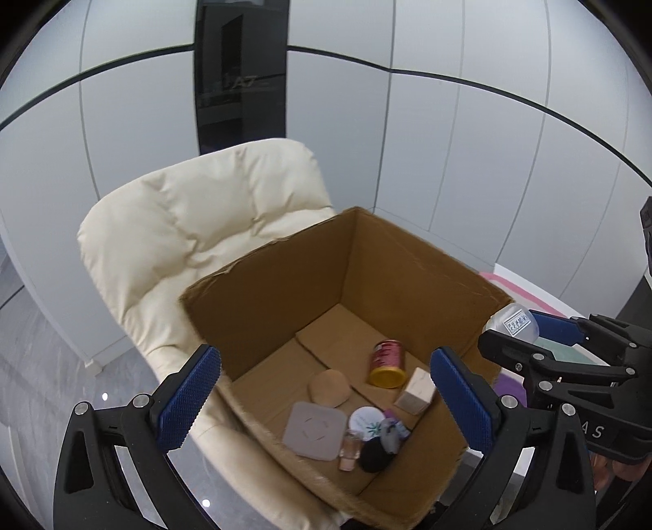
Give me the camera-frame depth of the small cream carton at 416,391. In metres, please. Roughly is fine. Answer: 0.32 m
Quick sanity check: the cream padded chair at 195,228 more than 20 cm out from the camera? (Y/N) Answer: Y
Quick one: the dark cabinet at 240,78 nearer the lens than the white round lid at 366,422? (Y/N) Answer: N
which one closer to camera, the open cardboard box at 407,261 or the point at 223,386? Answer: the point at 223,386
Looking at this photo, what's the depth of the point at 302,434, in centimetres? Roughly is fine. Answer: 29 cm
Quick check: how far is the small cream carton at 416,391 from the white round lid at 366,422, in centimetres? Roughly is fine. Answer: 9 cm
